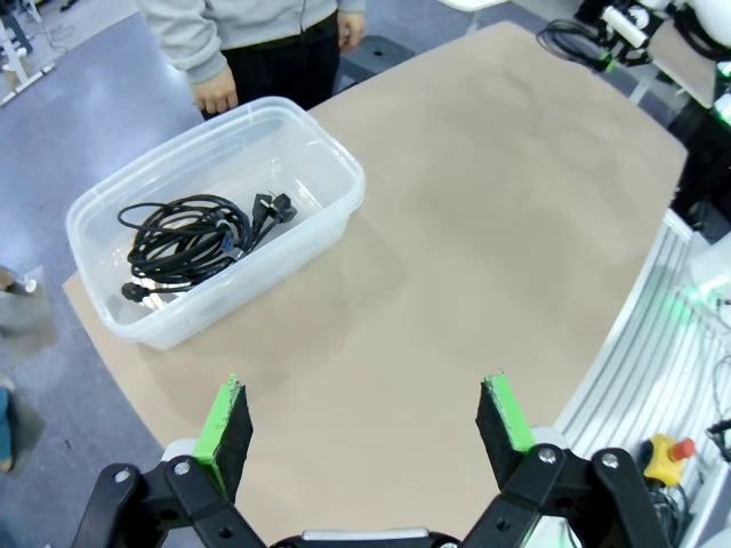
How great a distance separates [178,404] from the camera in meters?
0.43

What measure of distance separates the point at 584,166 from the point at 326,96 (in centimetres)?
66.8

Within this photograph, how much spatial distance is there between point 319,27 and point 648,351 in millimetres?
978

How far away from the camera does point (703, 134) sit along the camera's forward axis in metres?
1.37

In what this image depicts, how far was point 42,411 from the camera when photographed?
1.16 meters

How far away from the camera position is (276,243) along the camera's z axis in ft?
1.36

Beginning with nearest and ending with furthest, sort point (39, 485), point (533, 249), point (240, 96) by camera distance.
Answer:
point (533, 249), point (240, 96), point (39, 485)

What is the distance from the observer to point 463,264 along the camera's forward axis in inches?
21.98

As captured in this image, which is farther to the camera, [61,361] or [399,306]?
[61,361]

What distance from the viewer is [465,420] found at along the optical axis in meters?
0.46

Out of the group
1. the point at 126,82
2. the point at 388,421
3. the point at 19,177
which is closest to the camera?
the point at 388,421

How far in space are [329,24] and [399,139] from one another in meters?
0.41

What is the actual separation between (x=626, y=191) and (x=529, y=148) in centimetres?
21.7

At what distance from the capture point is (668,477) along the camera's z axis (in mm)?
514

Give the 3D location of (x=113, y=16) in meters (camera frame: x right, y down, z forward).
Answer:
(-1.980, -2.096, 2.355)

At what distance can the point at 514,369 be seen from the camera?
19.55 inches

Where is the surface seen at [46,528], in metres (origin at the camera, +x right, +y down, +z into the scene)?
(-1.146, 0.888, 0.969)

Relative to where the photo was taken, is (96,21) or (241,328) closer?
(241,328)

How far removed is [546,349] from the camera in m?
0.51

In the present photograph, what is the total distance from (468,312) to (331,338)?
0.591 ft

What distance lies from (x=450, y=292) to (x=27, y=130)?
8.613 feet

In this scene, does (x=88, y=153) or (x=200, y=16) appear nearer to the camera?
(x=200, y=16)

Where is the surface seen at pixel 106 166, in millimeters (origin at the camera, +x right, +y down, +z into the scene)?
(-1242, -558, 1679)
